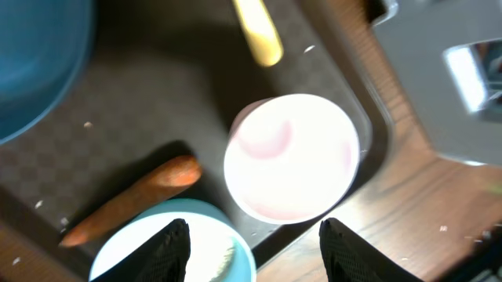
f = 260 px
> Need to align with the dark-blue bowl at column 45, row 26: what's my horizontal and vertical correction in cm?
Left by 14.4 cm / up by 6.7 cm.
